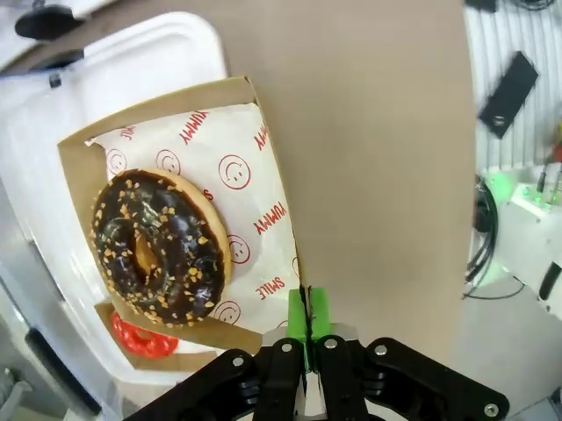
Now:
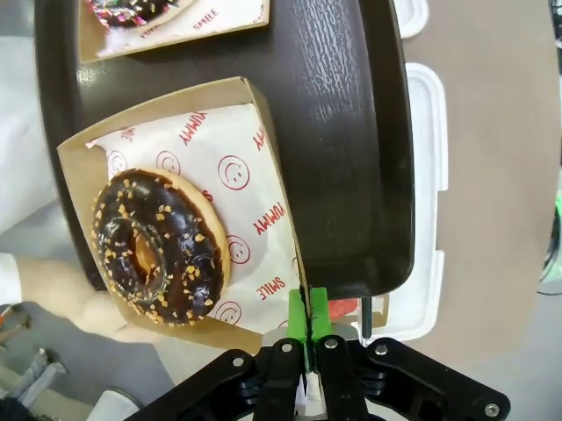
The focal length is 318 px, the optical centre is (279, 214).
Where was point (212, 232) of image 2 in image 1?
moved
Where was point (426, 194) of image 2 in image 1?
hidden
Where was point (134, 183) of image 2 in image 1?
moved
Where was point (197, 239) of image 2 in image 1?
moved
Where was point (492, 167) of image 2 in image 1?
[340, 145]
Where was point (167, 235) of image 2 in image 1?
moved
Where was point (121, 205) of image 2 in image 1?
moved
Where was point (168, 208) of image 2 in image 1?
moved
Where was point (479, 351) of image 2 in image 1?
hidden
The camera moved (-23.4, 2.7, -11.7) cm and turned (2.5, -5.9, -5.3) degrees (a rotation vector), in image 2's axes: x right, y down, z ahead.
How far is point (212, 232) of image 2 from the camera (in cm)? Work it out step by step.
Same point in image 1: it moved, so can't triangulate
Depth by eye: about 14.5 cm
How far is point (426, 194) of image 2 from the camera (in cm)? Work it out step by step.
Same point in image 1: hidden, so can't triangulate
Depth by eye: about 44.0 cm
